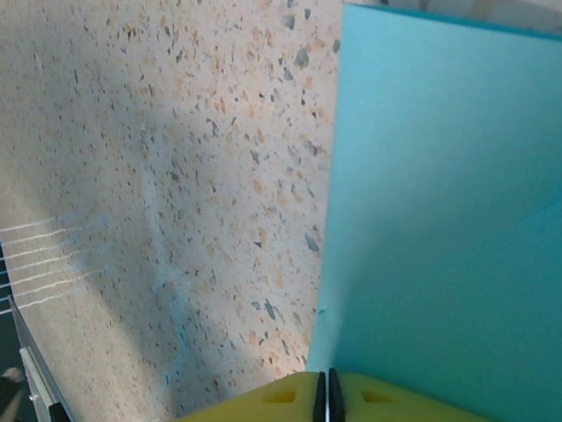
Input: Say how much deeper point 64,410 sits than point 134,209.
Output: 0.294 metres
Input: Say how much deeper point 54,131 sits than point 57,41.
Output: 0.039 metres
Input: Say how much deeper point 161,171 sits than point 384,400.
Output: 0.073 metres
